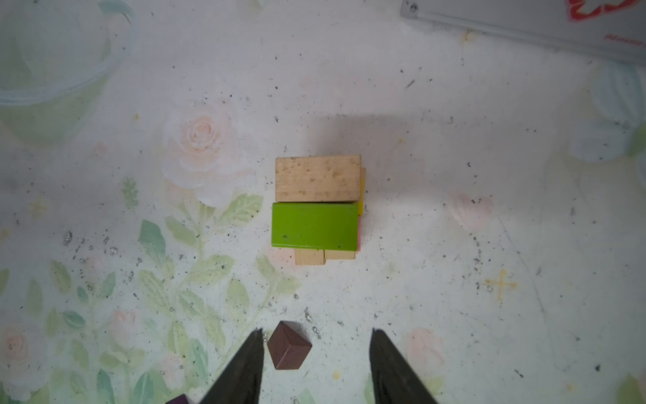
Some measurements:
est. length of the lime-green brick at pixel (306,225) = 2.3 inches
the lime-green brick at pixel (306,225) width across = 1.1 inches
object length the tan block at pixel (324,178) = 2.3 inches
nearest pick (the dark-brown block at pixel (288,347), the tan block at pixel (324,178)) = the tan block
